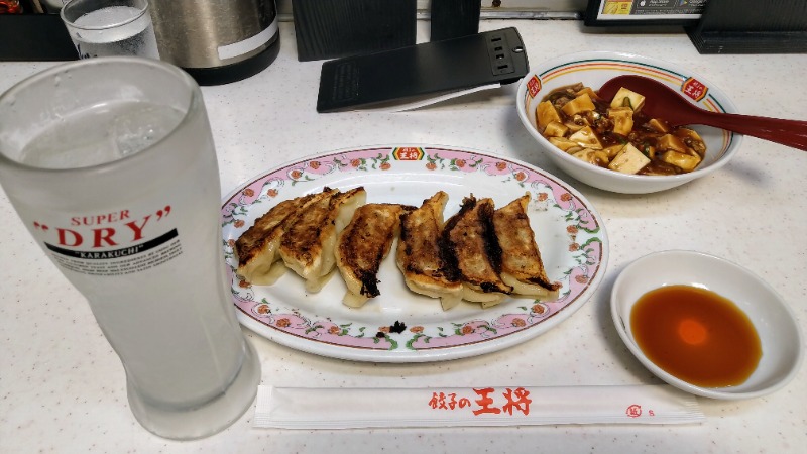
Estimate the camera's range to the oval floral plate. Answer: approximately 18.8 inches
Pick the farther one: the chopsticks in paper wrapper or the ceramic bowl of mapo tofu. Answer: the ceramic bowl of mapo tofu
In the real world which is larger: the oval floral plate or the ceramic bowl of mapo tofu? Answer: the oval floral plate
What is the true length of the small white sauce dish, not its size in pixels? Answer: approximately 4.3 inches
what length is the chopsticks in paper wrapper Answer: approximately 8.7 inches
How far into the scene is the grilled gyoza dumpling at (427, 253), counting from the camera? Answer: approximately 18.8 inches
